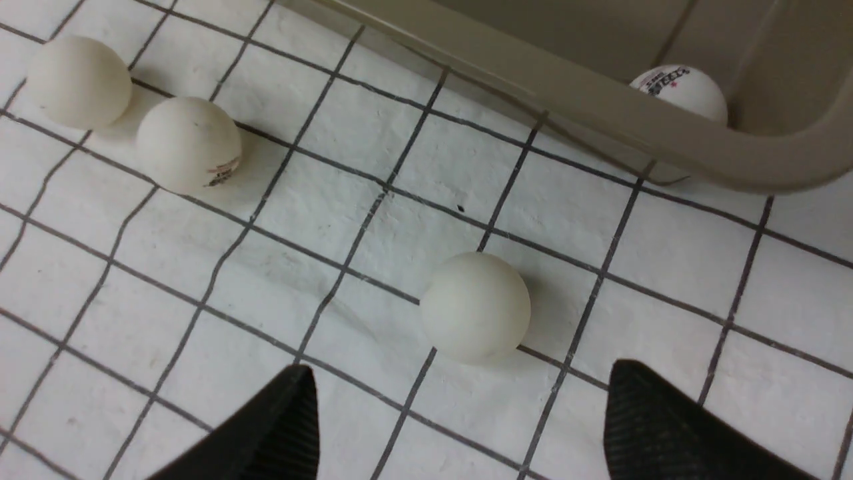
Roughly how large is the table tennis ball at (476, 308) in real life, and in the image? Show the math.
Physical size ≈ 3.9 cm
Opposite edges: (453, 358), (500, 259)
Size in the image = sqrt((500 - 453)^2 + (358 - 259)^2) = 110 px
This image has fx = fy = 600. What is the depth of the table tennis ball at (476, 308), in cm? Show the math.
Depth = focal length * physical size / size in the image = 600 * 3.9 / 110 = 21.3 cm
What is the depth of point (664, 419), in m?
0.091
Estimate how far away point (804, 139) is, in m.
0.153
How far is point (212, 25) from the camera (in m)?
0.296
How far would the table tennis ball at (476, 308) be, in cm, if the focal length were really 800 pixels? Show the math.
Depth = focal length * physical size / size in the image = 800 * 3.9 / 110 = 28.4 cm
